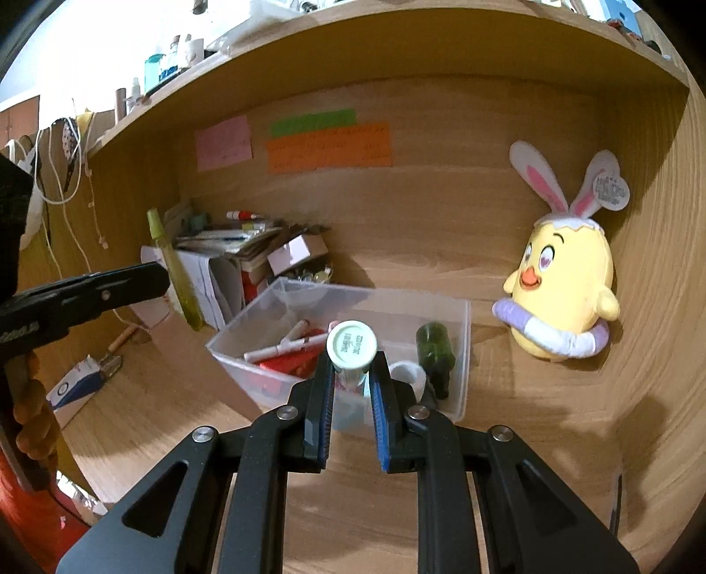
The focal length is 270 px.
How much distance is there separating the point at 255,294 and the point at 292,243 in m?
0.105

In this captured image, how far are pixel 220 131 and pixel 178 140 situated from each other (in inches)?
5.33

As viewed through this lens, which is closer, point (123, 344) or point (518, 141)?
point (518, 141)

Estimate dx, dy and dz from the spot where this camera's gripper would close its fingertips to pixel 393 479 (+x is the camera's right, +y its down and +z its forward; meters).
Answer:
(0.039, 0.129, 0.071)

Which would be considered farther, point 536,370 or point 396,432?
point 536,370

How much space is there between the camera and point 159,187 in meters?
0.450

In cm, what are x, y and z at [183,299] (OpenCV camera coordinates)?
(-27.7, 1.1, 39.9)

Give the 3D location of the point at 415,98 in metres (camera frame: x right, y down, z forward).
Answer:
(0.092, -0.267, 0.296)

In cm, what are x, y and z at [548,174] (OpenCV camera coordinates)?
(25.6, -15.3, 25.5)

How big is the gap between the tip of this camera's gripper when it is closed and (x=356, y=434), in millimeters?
152

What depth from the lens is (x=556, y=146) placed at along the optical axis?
25.4 cm

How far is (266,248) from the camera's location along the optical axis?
42.3cm

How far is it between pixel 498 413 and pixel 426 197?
302mm

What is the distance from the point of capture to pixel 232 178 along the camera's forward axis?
0.451m

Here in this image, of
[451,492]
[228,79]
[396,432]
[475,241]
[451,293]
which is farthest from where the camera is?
[451,293]

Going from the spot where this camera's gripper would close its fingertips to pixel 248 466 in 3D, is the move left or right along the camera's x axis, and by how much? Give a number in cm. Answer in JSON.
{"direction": "left", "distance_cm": 2.6}

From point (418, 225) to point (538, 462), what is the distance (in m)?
0.381

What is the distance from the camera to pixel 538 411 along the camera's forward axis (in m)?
0.226

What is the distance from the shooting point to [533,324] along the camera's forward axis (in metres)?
0.237

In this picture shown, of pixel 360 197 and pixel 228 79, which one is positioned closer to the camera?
pixel 228 79

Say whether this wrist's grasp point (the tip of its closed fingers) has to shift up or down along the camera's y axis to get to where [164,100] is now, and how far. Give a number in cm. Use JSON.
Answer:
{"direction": "up", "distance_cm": 23.8}

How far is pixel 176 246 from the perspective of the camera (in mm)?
414

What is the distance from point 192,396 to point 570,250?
0.485 m

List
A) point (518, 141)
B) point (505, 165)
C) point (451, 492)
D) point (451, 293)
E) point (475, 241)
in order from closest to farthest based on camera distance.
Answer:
point (451, 492)
point (518, 141)
point (505, 165)
point (475, 241)
point (451, 293)

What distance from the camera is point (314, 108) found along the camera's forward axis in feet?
1.134

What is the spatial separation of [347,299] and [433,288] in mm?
166

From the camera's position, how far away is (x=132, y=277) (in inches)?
4.28
